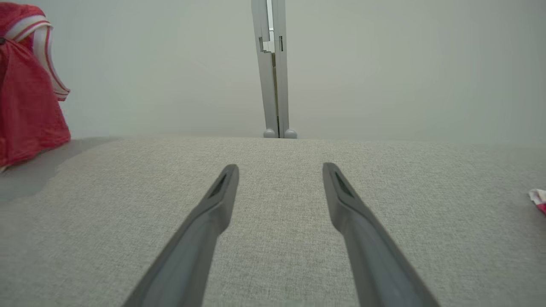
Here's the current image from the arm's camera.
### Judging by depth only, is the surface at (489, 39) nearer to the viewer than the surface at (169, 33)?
Yes.

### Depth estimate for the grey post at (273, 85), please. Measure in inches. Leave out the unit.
23.7

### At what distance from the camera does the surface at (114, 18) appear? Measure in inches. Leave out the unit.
22.8

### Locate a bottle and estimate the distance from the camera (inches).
Can't see any bottle.

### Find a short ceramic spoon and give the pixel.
Not visible.

